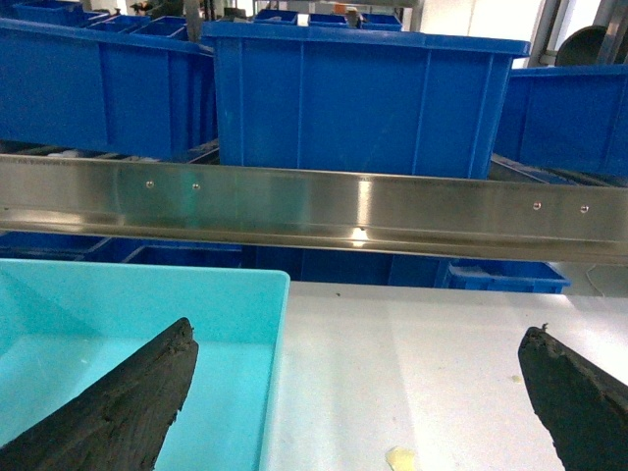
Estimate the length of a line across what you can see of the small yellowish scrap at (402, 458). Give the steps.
True span ≈ 2.8 cm
Edges: (386, 458), (416, 458)
Span in the image = 416 - 386 = 30 px
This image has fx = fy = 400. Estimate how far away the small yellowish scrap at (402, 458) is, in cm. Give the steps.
Distance from the camera = focal length * true span / span in the image = 400 * 2.8 / 30 = 37.3 cm
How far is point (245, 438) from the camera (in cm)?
35.2
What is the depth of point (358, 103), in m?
0.44
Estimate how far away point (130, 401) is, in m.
0.07
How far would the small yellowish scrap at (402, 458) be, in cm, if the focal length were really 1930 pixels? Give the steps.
Distance from the camera = focal length * true span / span in the image = 1930 * 2.8 / 30 = 180.1 cm
